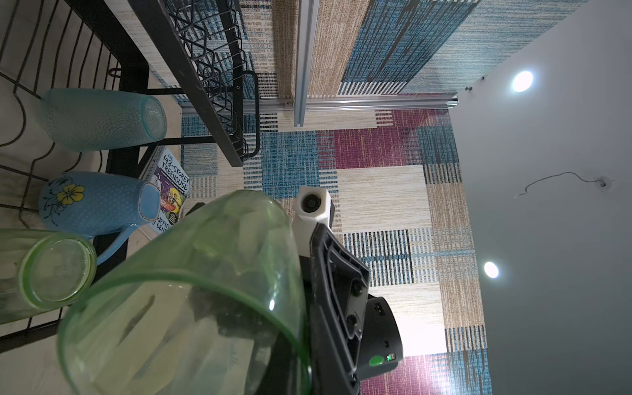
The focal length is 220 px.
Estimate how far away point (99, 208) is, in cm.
27.1
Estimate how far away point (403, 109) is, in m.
0.803
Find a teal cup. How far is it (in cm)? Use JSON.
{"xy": [98, 117], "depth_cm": 27.8}
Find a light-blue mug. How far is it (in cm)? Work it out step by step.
Location: (98, 201)
Endpoints: (72, 171), (127, 238)
Apparent size = sqrt((127 - 72)^2 + (238 - 171)^2) = 87 px
Actual size ≈ 10.5 cm
Depth = focal length * actual size / apparent size = 220 * 10.5 / 87 = 26.6 cm
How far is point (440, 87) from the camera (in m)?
0.726
